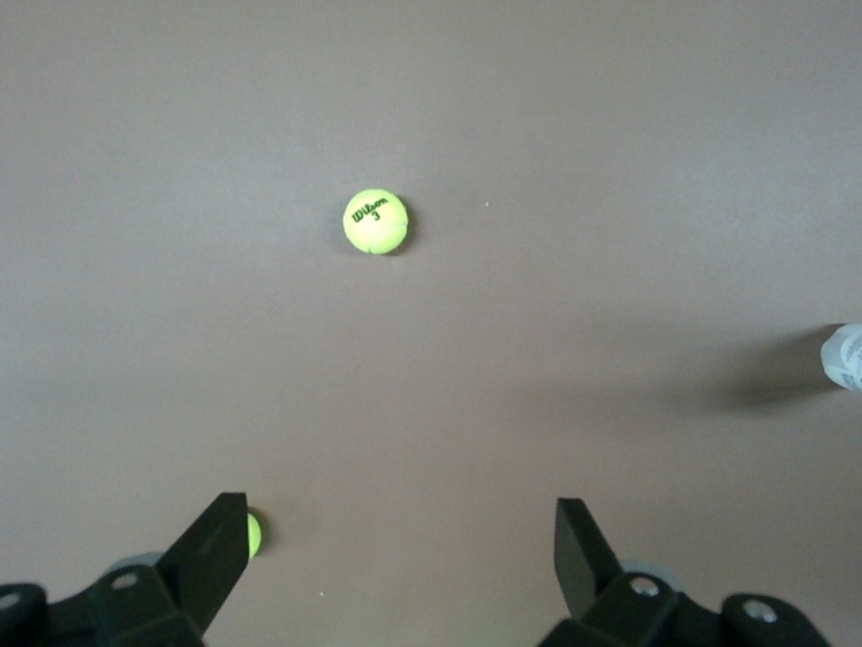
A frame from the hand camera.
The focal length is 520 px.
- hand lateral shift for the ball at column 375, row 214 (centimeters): left 5.2
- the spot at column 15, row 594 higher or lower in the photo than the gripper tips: lower
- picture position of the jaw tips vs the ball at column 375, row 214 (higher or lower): lower
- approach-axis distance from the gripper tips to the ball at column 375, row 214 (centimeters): 38.6
